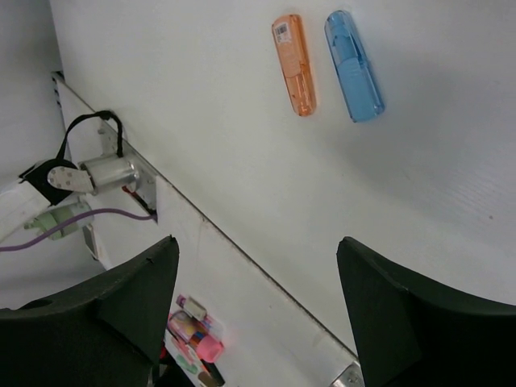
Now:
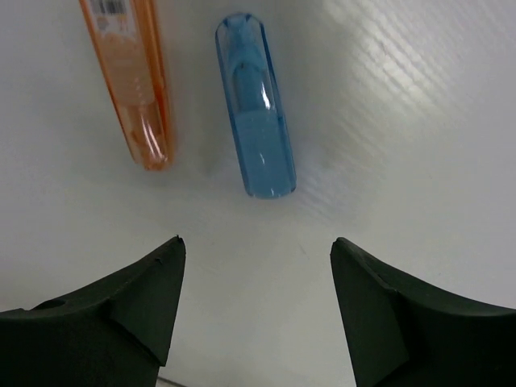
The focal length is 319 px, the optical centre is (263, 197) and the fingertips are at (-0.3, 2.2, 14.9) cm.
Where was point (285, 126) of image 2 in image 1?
[367, 67]
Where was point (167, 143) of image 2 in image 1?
[310, 97]
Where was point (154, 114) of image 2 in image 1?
[301, 80]
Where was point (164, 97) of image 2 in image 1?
[307, 69]
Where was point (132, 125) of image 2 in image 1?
[293, 90]
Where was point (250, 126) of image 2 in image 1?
[345, 71]
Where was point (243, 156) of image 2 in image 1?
[345, 94]
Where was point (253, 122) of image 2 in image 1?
[346, 68]
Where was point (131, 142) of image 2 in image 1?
[293, 100]
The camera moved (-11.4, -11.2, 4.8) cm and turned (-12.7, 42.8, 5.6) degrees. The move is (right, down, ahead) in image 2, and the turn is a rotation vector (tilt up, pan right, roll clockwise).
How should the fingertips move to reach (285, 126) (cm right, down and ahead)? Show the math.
In image 1: (367, 67)
Lens distortion: small
Corrected for the turn = (367, 67) rotated by (12.7, -42.8, -5.6) degrees = (91, -39)
Disparity in x = 91 − 285 = -194 px
Pixels from centre = 91 − 263 = -172 px
Depth = (focal length × move right − pixels from centre × move ahead) ÷ disparity = (319 × (-11.4) − (-172) × 4.8) ÷ (-194) = (-3636.6 − (-825.6)) ÷ (-194) = -2811 ÷ (-194) = 14.5 cm
Right of the camera = (x − centre x) × depth ÷ focal length = (285 − 263) × 14.5 ÷ 319 = 1.0 cm
Down from the camera = (y − centre y) × depth ÷ focal length = (126 − 197) × 14.5 ÷ 319 = -3.2 cm
From the fingertips = (right, down, depth) − fingertips = (1.0, -3.2, 14.5) − (-0.3, 2.2, 14.9) = (1.3, -5.4, -0.4) cm
Between the fingers? no
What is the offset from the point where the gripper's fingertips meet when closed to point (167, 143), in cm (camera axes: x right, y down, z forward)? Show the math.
In image 1: (310, 97)
Lens distortion: small
Corrected for the turn = (310, 97) rotated by (12.7, -42.8, -5.6) degrees = (12, -17)
Disparity in y = -17 − 143 = -160 px
Pixels from centre = -17 − 197 = -214 px
Depth = (focal length × move down − pixels from centre × move ahead) ÷ disparity = (319 × (-11.2) − (-214) × 4.8) ÷ (-160) = (-3572.8 − (-1027.2)) ÷ (-160) = -2545.6 ÷ (-160) = 15.9 cm
Right of the camera = (x − centre x) × depth ÷ focal length = (167 − 263) × 15.9 ÷ 319 = -4.8 cm
Down from the camera = (y − centre y) × depth ÷ focal length = (143 − 197) × 15.9 ÷ 319 = -2.7 cm
From the fingertips = (right, down, depth) − fingertips = (-4.8, -2.7, 15.9) − (-0.3, 2.2, 14.9) = (-4.5, -4.9, 1.0) cm
Between the fingers? no
